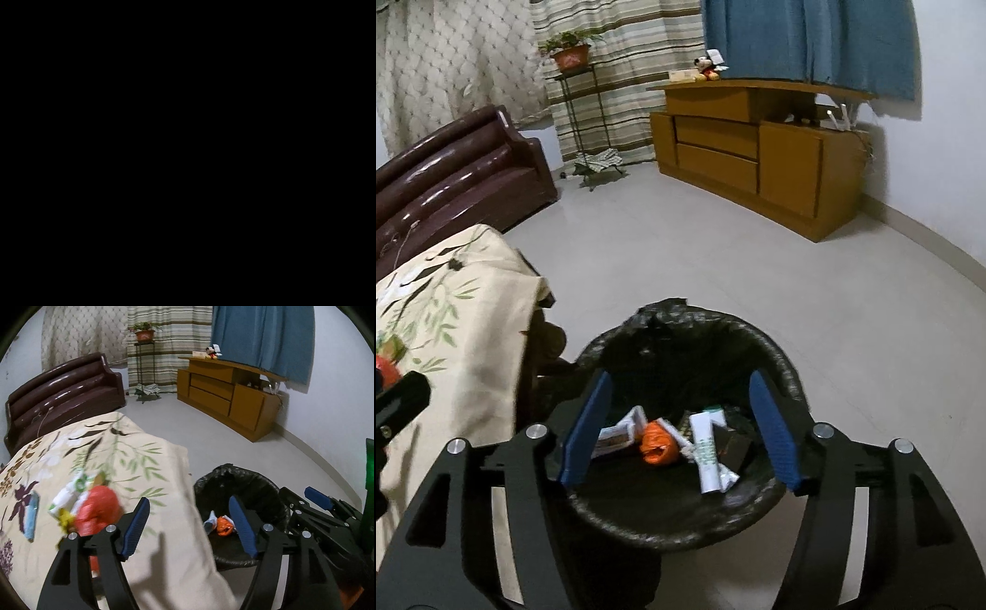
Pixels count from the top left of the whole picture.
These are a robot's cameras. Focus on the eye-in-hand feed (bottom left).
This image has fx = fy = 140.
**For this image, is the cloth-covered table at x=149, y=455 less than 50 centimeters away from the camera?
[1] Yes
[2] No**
[1]

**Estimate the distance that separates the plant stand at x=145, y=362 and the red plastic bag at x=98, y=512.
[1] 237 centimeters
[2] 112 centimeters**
[1]

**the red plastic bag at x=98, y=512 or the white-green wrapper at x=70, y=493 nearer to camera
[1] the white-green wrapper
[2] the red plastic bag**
[2]

